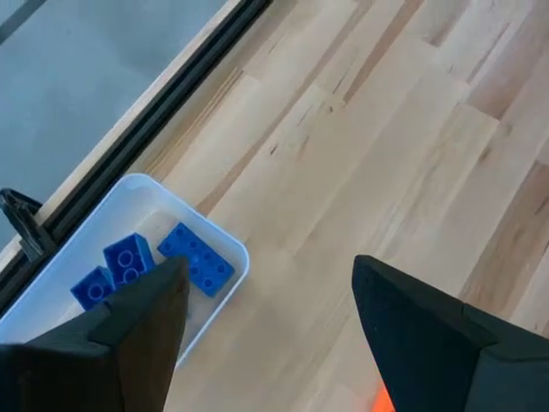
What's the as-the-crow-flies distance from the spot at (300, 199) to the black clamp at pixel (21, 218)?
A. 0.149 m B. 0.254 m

B.

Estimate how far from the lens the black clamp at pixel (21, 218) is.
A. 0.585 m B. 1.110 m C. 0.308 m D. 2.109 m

C.

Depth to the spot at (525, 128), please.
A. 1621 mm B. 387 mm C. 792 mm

B.

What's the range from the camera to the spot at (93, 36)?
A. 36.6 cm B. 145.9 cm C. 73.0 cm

B.

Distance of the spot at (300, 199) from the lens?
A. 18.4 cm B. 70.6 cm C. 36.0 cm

C.

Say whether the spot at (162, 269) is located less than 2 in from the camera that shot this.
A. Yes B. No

B.

